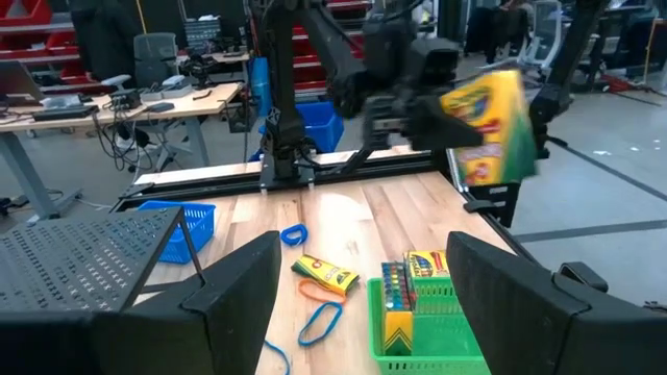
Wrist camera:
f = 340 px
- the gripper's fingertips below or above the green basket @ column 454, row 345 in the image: above
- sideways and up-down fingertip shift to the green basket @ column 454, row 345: right 129 millimetres; down 251 millimetres
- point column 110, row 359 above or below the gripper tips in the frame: below
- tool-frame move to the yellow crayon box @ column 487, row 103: right 123 millimetres; up 26 millimetres; forward 210 millimetres
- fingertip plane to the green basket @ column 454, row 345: 213 millimetres
